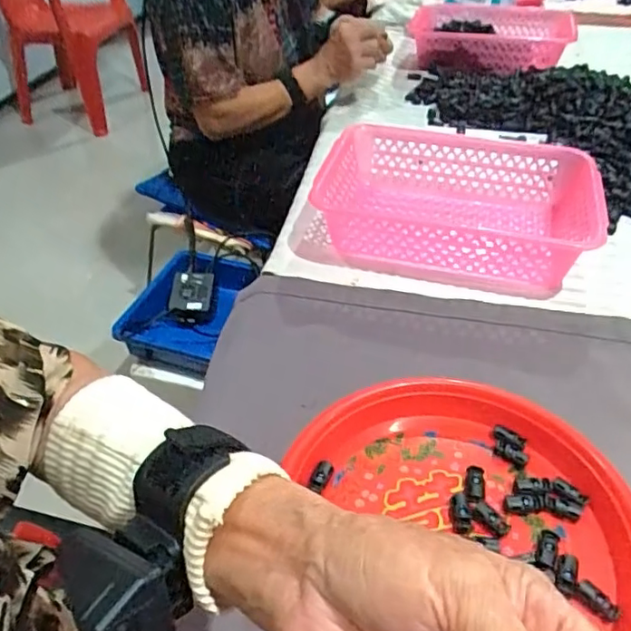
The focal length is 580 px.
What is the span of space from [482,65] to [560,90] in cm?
25.3

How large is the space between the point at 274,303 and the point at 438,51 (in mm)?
787

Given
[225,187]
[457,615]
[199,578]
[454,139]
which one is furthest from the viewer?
[225,187]

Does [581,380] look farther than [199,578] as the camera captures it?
Yes

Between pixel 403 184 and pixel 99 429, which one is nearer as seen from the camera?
pixel 99 429

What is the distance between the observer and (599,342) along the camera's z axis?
22.34 inches

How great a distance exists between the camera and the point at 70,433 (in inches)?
11.52

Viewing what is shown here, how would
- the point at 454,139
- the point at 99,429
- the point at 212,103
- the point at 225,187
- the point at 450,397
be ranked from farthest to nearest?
the point at 225,187
the point at 212,103
the point at 454,139
the point at 450,397
the point at 99,429

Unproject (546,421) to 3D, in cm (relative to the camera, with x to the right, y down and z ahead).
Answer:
(18.5, 8.5, 46.3)

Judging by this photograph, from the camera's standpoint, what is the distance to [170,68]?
3.086ft

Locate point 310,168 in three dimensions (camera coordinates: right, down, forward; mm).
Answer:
(-7, -216, 843)

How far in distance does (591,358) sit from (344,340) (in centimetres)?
23.8

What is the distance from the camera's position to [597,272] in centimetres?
65.8

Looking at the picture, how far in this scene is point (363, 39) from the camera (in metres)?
0.96

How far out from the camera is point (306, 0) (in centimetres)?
110.4

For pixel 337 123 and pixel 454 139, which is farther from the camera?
pixel 337 123

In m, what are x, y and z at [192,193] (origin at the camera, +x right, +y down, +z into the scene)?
(-0.246, -0.244, 1.152)

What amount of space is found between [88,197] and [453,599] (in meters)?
2.19

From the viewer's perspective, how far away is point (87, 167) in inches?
82.79

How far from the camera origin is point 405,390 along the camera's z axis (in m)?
0.49

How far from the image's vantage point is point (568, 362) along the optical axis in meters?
0.55

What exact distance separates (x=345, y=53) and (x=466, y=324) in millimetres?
580

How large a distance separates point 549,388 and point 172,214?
85.4 cm
